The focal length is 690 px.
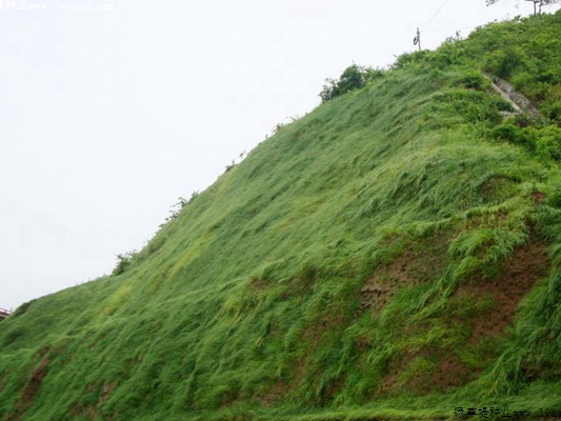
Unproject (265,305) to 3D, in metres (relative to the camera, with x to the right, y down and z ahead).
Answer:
(-0.31, 2.02, 14.67)

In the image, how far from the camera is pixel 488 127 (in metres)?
18.0

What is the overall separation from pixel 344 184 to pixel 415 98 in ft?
15.8

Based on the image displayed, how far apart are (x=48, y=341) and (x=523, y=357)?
65.2 feet

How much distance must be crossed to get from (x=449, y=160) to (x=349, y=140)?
916cm

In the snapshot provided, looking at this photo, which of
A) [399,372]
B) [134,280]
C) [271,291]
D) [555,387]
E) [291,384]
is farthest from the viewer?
[134,280]

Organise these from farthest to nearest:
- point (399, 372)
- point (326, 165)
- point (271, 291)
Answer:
point (326, 165)
point (271, 291)
point (399, 372)

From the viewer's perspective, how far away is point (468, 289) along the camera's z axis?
10567 mm

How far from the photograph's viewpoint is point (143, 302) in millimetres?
23283

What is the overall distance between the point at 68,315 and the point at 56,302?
2187mm

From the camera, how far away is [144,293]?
2416 cm

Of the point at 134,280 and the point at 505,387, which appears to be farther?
the point at 134,280

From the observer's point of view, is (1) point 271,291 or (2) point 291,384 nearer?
(2) point 291,384

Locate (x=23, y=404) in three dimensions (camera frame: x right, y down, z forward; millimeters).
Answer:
(-8041, 6080, 21703)

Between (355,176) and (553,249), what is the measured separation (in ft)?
33.9

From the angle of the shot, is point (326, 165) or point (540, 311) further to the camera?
point (326, 165)

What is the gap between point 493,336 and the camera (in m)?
9.61

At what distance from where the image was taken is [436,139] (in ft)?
57.4

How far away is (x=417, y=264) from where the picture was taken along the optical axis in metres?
11.9

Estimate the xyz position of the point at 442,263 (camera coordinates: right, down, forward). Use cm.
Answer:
(269, 88, 1147)

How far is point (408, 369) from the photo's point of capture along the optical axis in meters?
10.1

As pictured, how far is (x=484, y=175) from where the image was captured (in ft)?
44.2

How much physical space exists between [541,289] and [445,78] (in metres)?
15.2
